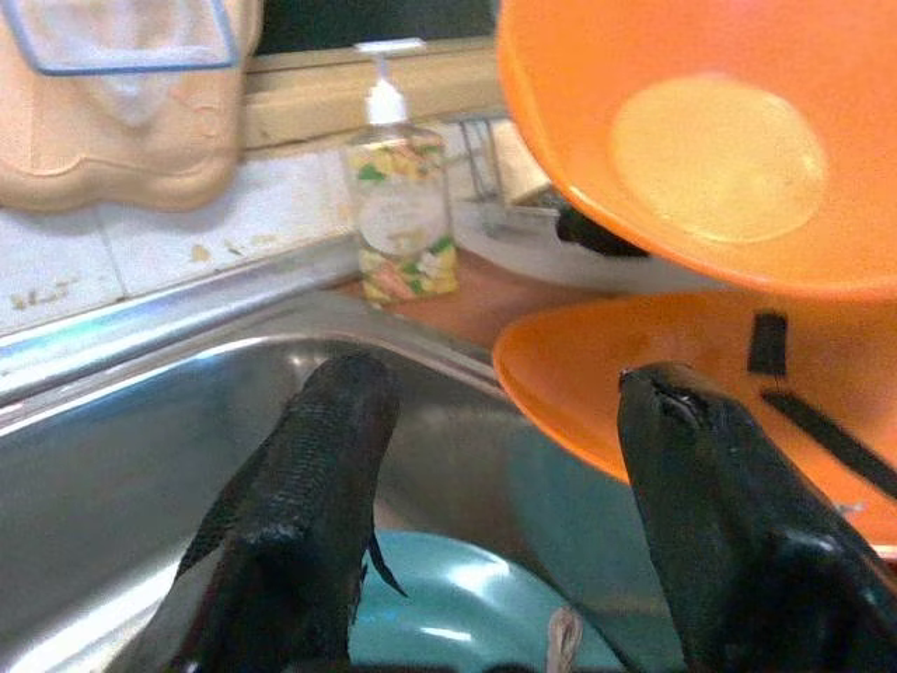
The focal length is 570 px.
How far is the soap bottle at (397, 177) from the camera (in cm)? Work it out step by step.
True span ≈ 18.1 cm
Opposite edges: (382, 43), (411, 299)
Apparent span = sqrt((411 - 382)^2 + (299 - 43)^2) = 258 px
Distance from the camera = focal length * true span / apparent span = 570 * 18.1 / 258 = 40.0 cm
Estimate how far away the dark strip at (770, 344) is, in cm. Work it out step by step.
True span ≈ 1.8 cm
Opposite edges: (749, 344), (784, 345)
Apparent span = sqrt((784 - 749)^2 + (345 - 344)^2) = 35 px
Distance from the camera = focal length * true span / apparent span = 570 * 1.8 / 35 = 29.3 cm
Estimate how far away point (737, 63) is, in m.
0.244
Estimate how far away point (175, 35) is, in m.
0.362
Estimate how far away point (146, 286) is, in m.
0.430
